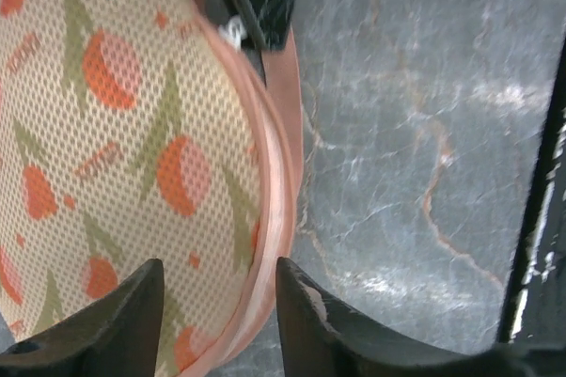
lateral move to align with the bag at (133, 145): 3 cm left
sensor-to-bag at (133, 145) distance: 15 cm
